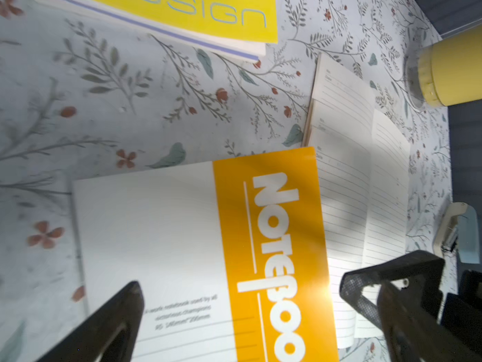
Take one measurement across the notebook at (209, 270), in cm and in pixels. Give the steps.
Real size ≈ 13.8 cm
Edge pixels: (85, 284), (326, 257)
Size in pixels = √((326 − 85)² + (284 − 257)²) = 243 px
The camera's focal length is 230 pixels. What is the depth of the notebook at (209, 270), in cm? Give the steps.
Distance = focal length × real size ÷ size in pixels = 230 × 13.8 ÷ 243 = 13.1 cm
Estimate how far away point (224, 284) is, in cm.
13.2
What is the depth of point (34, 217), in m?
0.123
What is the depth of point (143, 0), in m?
0.143
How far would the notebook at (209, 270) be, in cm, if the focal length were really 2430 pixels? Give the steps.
Distance = focal length × real size ÷ size in pixels = 2430 × 13.8 ÷ 243 = 138.0 cm
